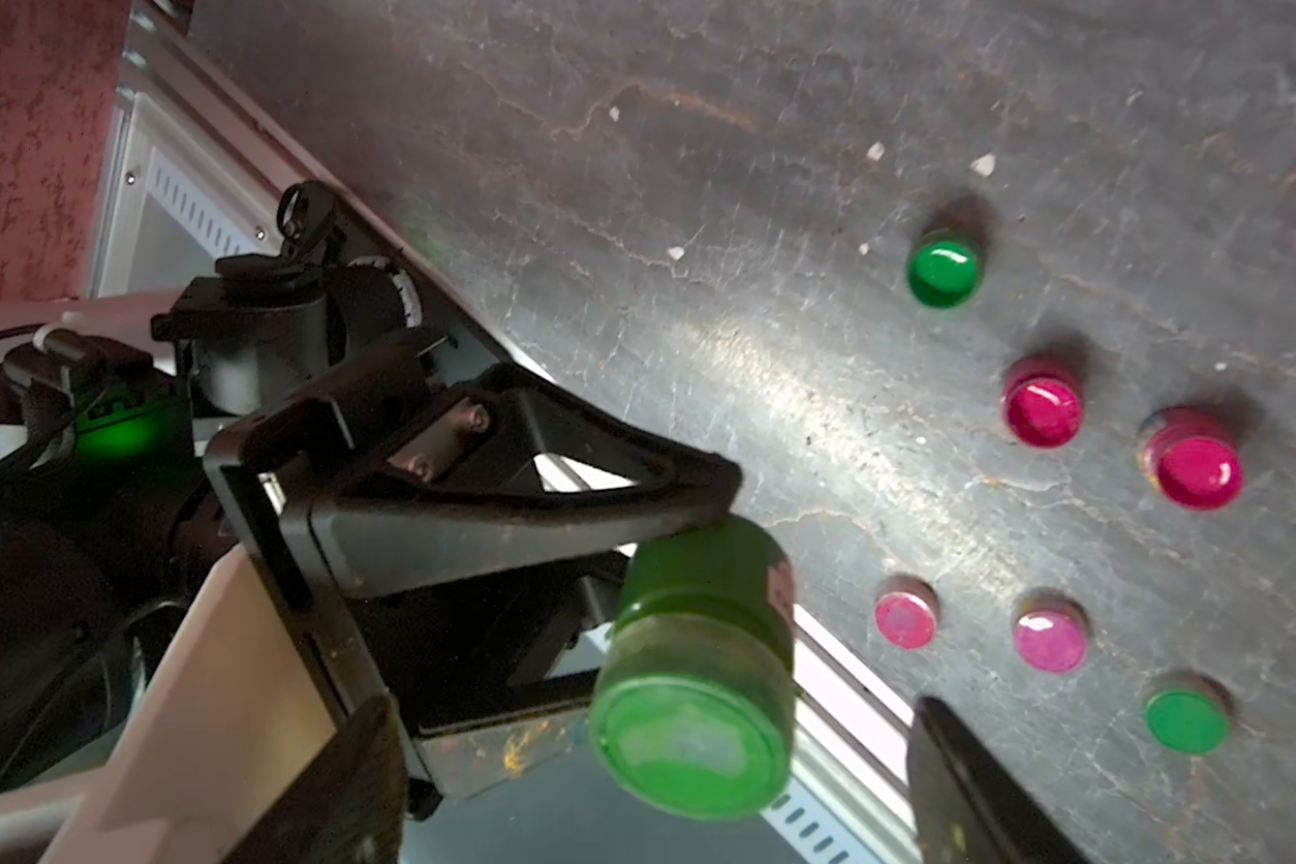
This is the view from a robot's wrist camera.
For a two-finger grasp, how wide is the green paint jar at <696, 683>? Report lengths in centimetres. 3.1
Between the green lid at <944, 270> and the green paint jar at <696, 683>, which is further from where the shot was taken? green lid
